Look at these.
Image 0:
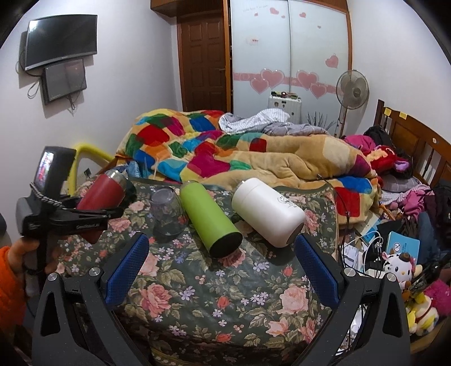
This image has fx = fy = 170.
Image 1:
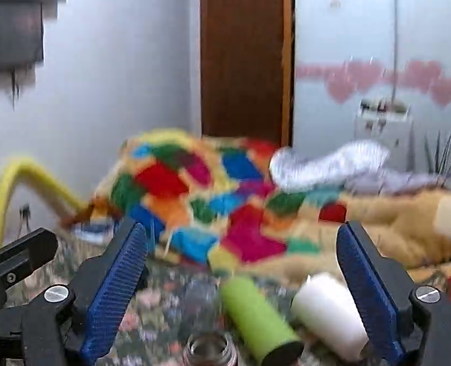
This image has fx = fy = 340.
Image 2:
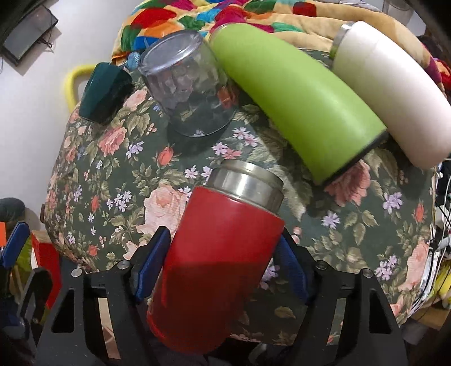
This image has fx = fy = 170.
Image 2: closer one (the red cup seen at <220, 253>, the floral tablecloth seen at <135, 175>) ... The red cup
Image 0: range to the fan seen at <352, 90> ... 111.7cm
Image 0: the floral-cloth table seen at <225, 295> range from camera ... 24.7cm
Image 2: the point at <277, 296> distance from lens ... 11.4cm
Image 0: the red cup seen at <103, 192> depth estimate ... 23.6cm
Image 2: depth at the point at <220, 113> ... 14.7cm
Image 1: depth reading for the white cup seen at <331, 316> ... 43.3cm
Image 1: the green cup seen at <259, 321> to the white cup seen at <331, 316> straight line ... 10.0cm
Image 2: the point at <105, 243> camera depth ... 17.0cm
